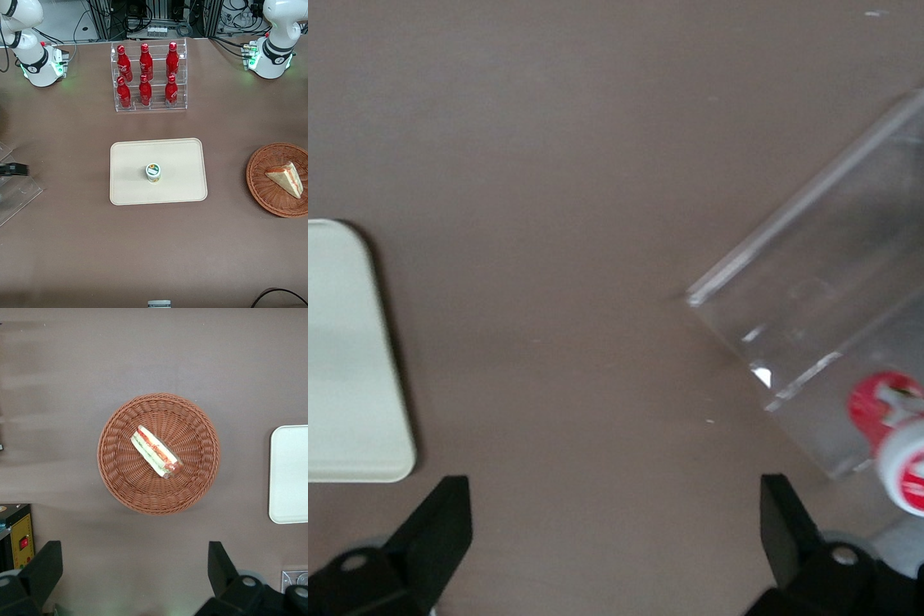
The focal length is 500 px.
(1) Measure the sideways offset of the red-bodied gum bottle seen at x=919, y=447 from the jaws. In centimeters, please.
Solution: right 15.4 cm
(2) Estimate how far from the lens the red-bodied gum bottle seen at x=919, y=447 is. In centimeters, please.
Solution: roughly 26.2 cm
